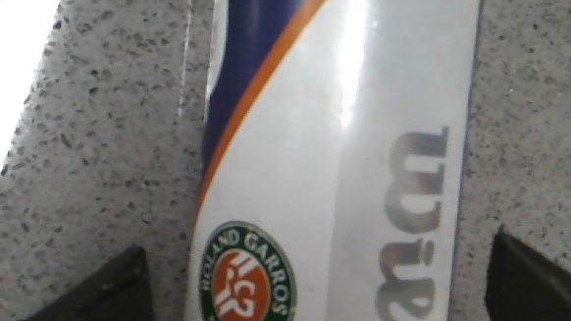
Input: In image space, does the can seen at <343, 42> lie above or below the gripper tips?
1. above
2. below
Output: 1
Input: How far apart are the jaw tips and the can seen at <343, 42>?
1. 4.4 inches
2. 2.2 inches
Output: 2
